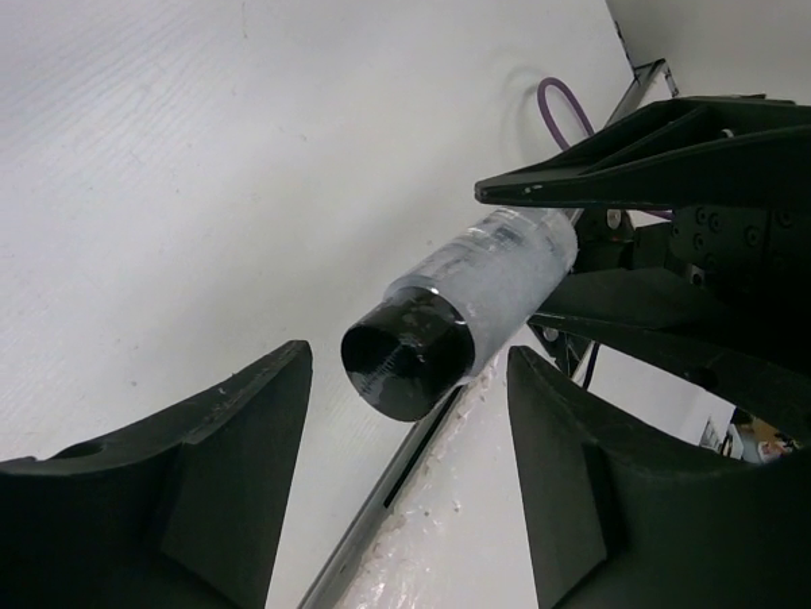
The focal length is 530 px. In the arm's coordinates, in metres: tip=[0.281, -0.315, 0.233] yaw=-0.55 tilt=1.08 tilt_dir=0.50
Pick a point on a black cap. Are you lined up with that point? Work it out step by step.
Black cap: at (409, 351)
Going straight down, the gripper lands at: (407, 353)
Error right in the image: about -0.013 m
Error up in the image: about 0.002 m
Image right, in the arm's axes = (cos(yaw), sin(yaw)) = (cos(-0.55), sin(-0.55)) = (0.853, -0.523)
Image up, in the arm's axes = (-sin(yaw), cos(yaw)) = (0.523, 0.853)
Move = error right * image right + error up * image up = -0.013 * (0.853, -0.523) + 0.002 * (0.523, 0.853) = (-0.010, 0.009) m
New position = tip + move = (0.281, -0.315) + (-0.010, 0.009) = (0.271, -0.306) m
Length of the move = sqrt((-0.010)^2 + 0.009^2) = 0.013 m
Lined up (within 0.02 m)? 0.013 < 0.02, so yes
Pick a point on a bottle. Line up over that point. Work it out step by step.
Bottle: at (448, 315)
Going straight down, the gripper lands at: (407, 353)
Error right in the image: about -0.001 m
Error up in the image: about 0.011 m
Image right, in the arm's axes = (cos(yaw), sin(yaw)) = (cos(-0.55), sin(-0.55)) = (0.853, -0.523)
Image up, in the arm's axes = (-sin(yaw), cos(yaw)) = (0.523, 0.853)
Move = error right * image right + error up * image up = -0.001 * (0.853, -0.523) + 0.011 * (0.523, 0.853) = (0.005, 0.010) m
New position = tip + move = (0.281, -0.315) + (0.005, 0.010) = (0.286, -0.305) m
Length of the move = sqrt(0.005^2 + 0.010^2) = 0.011 m
Lined up before moving (within 0.02 m)? 0.011 < 0.02, so yes
